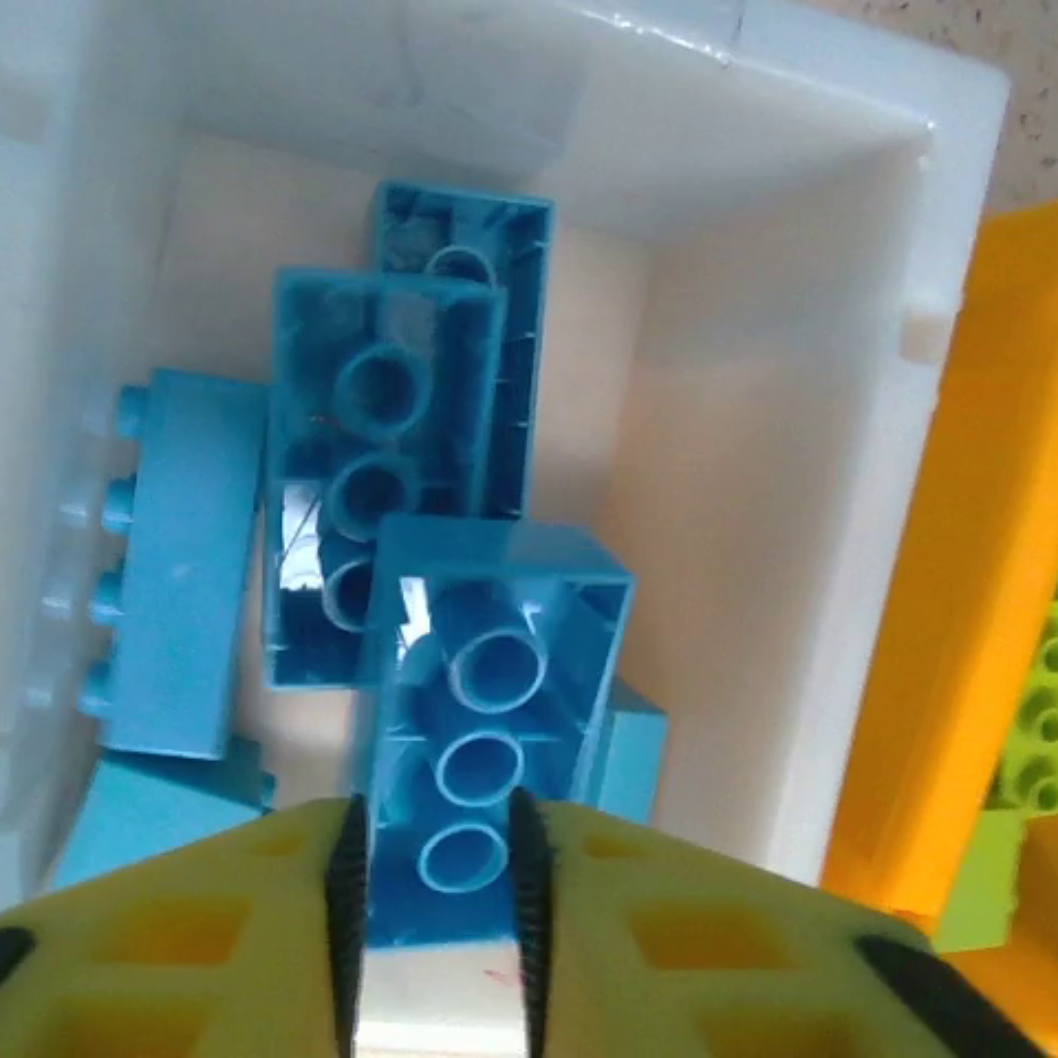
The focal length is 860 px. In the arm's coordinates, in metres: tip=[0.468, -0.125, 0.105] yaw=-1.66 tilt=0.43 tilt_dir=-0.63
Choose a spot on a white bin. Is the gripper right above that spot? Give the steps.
White bin: pixel (765, 170)
Spot straight below the gripper: (396, 750)
Offset right in the image ≈ 0.056 m
Offset up in the image ≈ 0.082 m
Image right, in the arm's axes = (cos(yaw), sin(yaw)) = (cos(-1.66), sin(-1.66)) = (-0.089, -0.996)
Image up, in the arm's axes = (-sin(yaw), cos(yaw)) = (0.996, -0.089)
Move = offset right · image right + offset up · image up = 0.056 · (-0.089, -0.996) + 0.082 · (0.996, -0.089) = (0.077, -0.063) m
Target = tip + move = (0.468, -0.125) + (0.077, -0.063) = (0.545, -0.188) m
Length of the move = √(0.077² + (-0.063)²) = 0.099 m
Lined up (within 0.02 m)? 0.099 ≥ 0.02, so no
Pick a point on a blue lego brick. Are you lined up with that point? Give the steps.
Blue lego brick: pixel (382, 358)
Spot straight below the gripper: (396, 750)
Offset right in the image ≈ 0.002 m
Offset up in the image ≈ 0.055 m
Image right, in the arm's axes = (cos(yaw), sin(yaw)) = (cos(-1.66), sin(-1.66)) = (-0.089, -0.996)
Image up, in the arm's axes = (-sin(yaw), cos(yaw)) = (0.996, -0.089)
Move = offset right · image right + offset up · image up = 0.002 · (-0.089, -0.996) + 0.055 · (0.996, -0.089) = (0.055, -0.007) m
Target = tip + move = (0.468, -0.125) + (0.055, -0.007) = (0.523, -0.132) m
Length of the move = √(0.055² + (-0.007)²) = 0.055 m
Lined up (within 0.02 m)? 0.055 ≥ 0.02, so no
